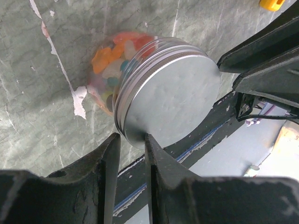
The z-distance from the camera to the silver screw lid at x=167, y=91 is 12.9 cm.
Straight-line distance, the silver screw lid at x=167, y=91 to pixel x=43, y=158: 13.0 cm.
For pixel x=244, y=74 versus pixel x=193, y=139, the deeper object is pixel x=193, y=139.
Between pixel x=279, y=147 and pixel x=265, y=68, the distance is 82.2 cm.
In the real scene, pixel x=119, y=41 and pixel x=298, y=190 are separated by 14.8 cm, point to point.
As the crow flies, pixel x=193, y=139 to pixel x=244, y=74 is 21.9 cm.
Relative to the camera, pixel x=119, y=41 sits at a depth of 15.6 cm.
